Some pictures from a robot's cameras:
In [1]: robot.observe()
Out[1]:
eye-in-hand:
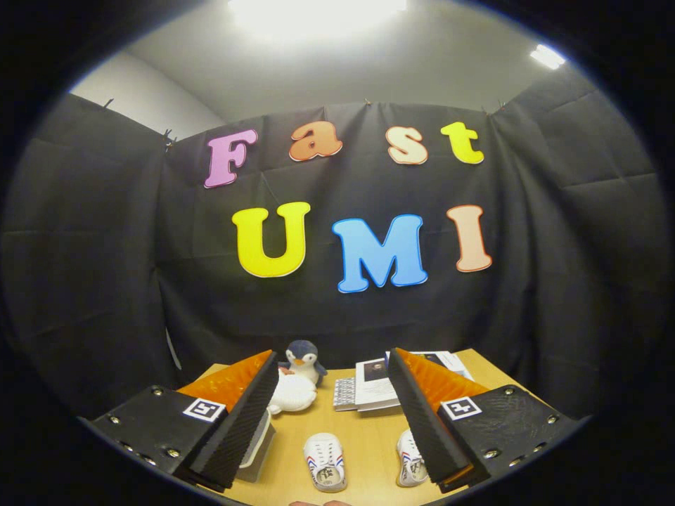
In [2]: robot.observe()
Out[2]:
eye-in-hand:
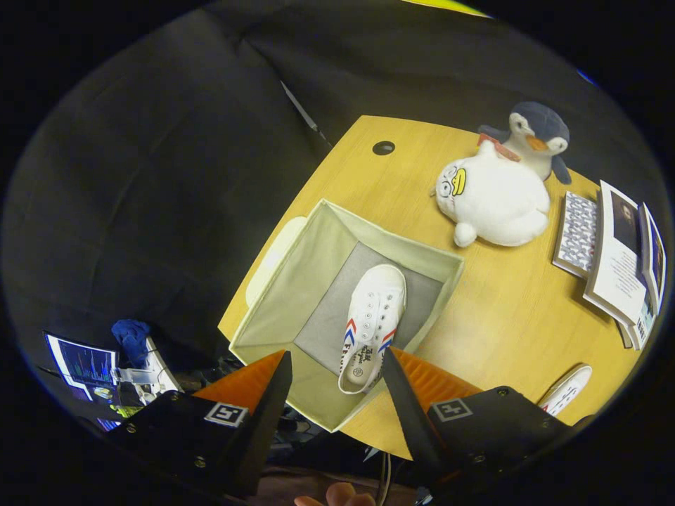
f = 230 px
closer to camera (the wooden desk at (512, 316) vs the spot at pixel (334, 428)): The spot at pixel (334, 428)
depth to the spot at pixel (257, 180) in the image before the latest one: 96.7 cm
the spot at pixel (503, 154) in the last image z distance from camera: 26.5 cm
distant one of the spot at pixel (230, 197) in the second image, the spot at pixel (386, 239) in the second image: The spot at pixel (230, 197) in the second image
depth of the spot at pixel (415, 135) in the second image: 51.7 cm
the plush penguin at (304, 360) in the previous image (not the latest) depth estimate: 63.2 cm
